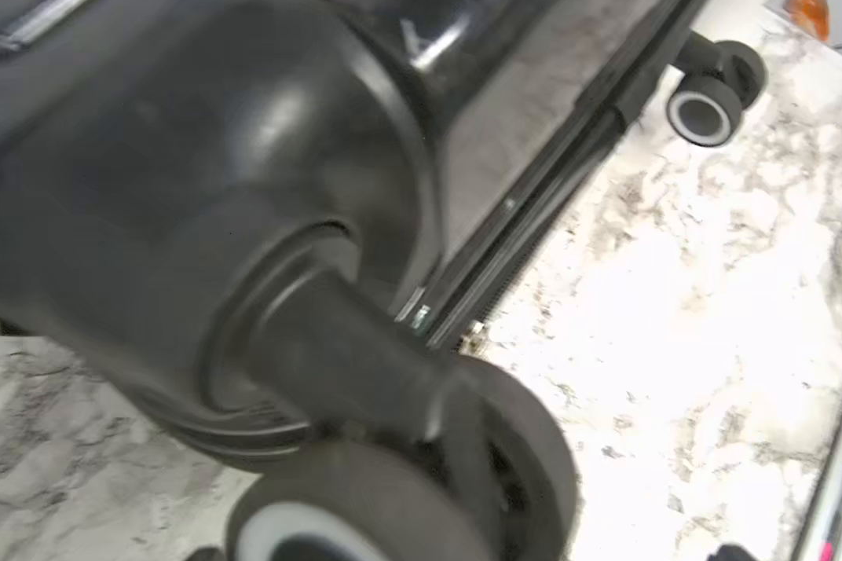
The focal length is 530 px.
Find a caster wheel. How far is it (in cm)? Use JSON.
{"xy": [745, 75], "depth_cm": 37.2}
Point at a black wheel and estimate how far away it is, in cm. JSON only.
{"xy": [704, 108], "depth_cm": 37.4}
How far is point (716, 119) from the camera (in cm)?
37.6
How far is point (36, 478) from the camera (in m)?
0.276
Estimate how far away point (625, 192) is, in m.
0.429
